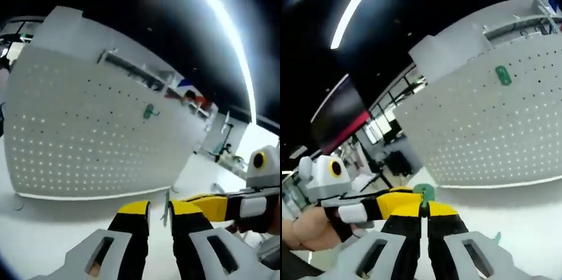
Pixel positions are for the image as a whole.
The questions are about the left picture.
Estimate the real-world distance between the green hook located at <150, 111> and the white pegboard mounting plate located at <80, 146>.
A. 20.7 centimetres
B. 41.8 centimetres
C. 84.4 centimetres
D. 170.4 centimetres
A
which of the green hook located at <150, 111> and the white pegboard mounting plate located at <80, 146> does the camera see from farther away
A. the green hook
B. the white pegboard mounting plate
A
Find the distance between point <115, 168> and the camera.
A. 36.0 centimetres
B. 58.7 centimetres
A
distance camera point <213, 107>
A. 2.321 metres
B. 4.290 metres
B
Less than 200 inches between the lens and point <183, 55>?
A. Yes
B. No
A
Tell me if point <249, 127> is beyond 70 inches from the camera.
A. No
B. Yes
B
